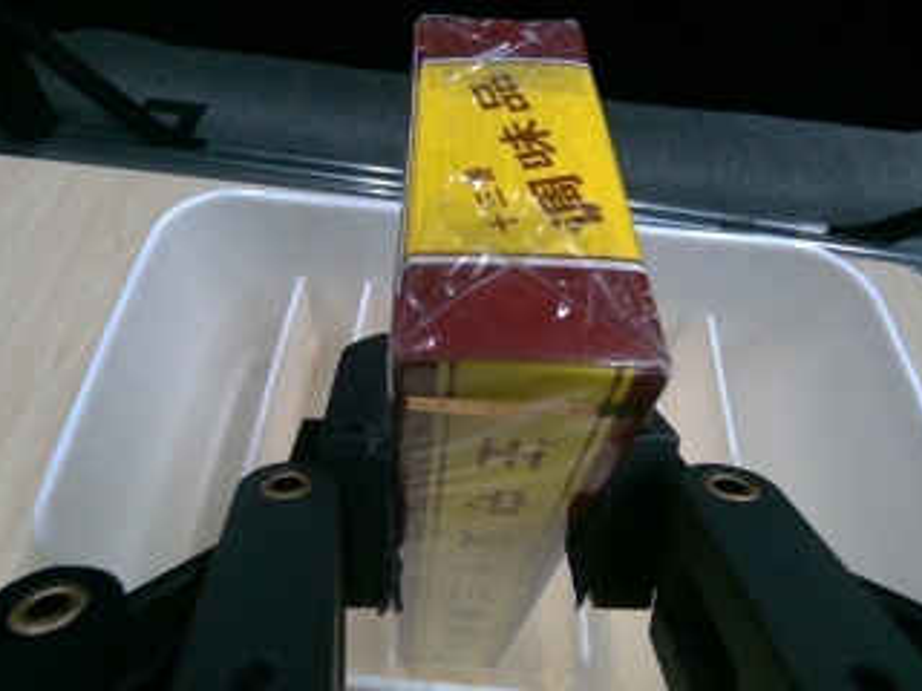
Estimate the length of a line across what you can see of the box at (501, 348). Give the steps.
Physical span ≈ 2.4 cm
Endpoints: (390, 348), (667, 348)
Span in pixels = 667 − 390 = 277 px
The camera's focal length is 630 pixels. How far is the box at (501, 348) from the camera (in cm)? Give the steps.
Distance from the camera = focal length × physical span / span in pixels = 630 × 2.4 / 277 = 5.5 cm
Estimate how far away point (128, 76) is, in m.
1.533
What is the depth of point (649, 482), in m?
0.077
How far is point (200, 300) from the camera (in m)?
0.229
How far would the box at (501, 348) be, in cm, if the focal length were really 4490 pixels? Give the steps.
Distance from the camera = focal length × physical span / span in pixels = 4490 × 2.4 / 277 = 38.9 cm
